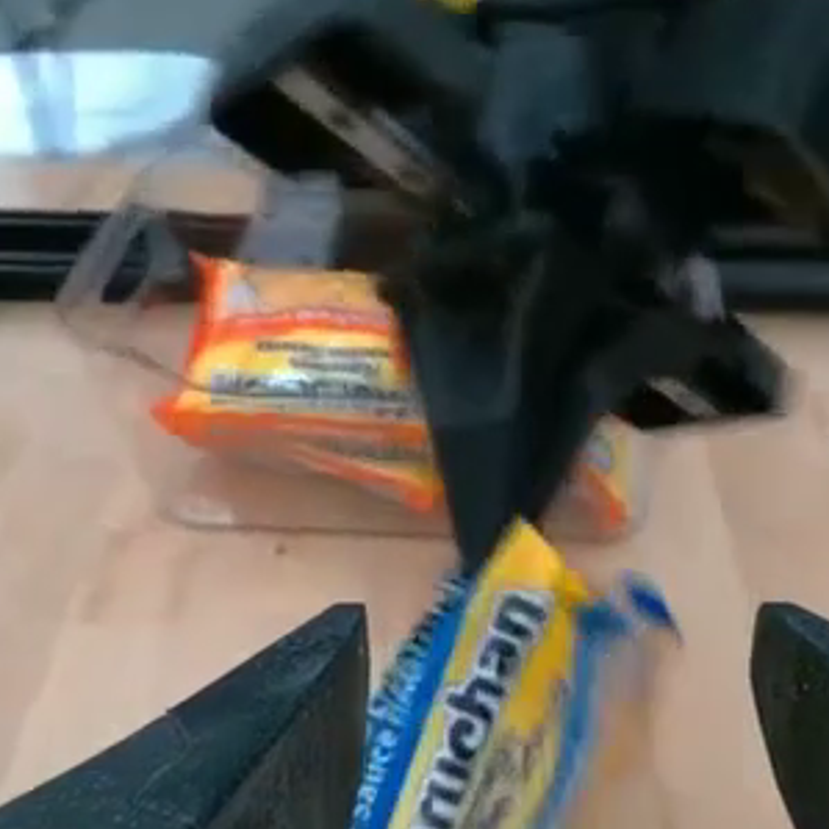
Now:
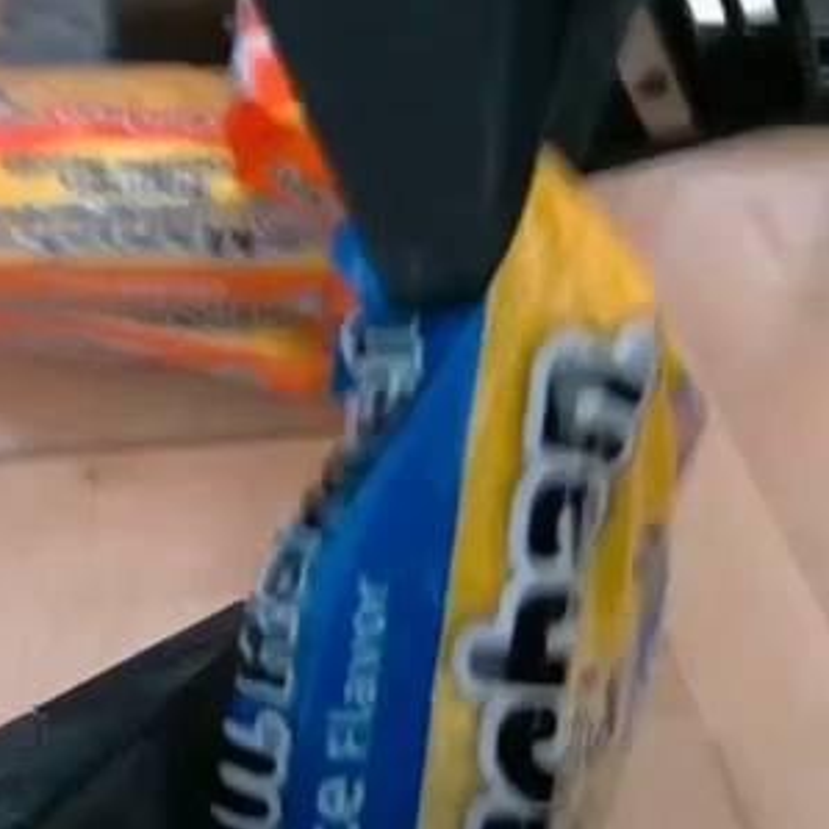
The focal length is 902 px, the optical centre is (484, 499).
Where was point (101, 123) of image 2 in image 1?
[321, 319]
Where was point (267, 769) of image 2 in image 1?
moved
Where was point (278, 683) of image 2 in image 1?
moved
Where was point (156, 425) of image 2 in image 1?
[325, 517]
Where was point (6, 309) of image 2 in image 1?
[244, 435]
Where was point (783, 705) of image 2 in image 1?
[718, 772]
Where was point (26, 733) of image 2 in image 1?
on the gripper
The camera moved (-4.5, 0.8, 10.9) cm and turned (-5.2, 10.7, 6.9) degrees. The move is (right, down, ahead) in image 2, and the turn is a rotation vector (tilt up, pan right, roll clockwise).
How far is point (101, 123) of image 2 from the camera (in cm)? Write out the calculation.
Same point in image 1: (321, 319)
Lens distortion: small
Corrected for the turn = (321, 319) rotated by (5.2, -10.7, -6.9) degrees = (105, 253)
Parallax in y = 253 − 123 = 130 px
Pixels from centre = 253 − 499 = -246 px
Depth = (focal length × move down − pixels from centre × move ahead) ÷ parallax = (902 × 0.8 − (-246) × 10.9) ÷ 130 = (721.6 − (-2681.4)) ÷ 130 = 3403 ÷ 130 = 26.2 cm
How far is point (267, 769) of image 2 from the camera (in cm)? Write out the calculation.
Same point in image 1: it moved, so can't triangulate
Depth by eye ≈ 7.3 cm
